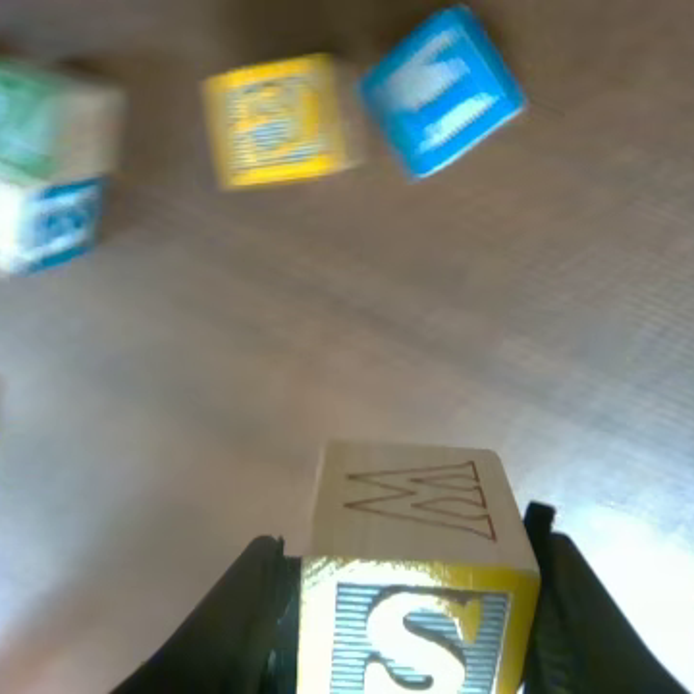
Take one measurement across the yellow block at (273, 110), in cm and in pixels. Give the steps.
True size ≈ 3.1 cm
Opposite edges: (265, 63), (286, 179)
Size in the image = √((286 − 265)² + (179 − 63)²) = 118 px
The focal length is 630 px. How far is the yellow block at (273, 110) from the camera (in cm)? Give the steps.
Distance from the camera = focal length × true size / size in the image = 630 × 3.1 / 118 = 16.6 cm
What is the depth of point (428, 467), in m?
0.10
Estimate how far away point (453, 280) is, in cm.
21.0
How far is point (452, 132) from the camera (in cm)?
16.6
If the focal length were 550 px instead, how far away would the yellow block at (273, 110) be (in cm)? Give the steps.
Distance from the camera = focal length × true size / size in the image = 550 × 3.1 / 118 = 14.4 cm
